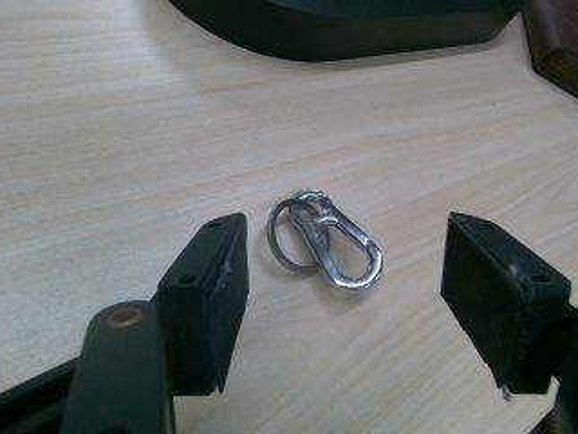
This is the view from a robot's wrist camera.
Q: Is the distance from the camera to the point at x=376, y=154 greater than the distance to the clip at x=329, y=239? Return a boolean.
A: True
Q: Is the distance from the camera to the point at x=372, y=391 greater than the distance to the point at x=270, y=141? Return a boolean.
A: False
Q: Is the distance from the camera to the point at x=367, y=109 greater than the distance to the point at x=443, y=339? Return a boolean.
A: True
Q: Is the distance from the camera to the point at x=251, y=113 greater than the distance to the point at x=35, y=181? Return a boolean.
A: True
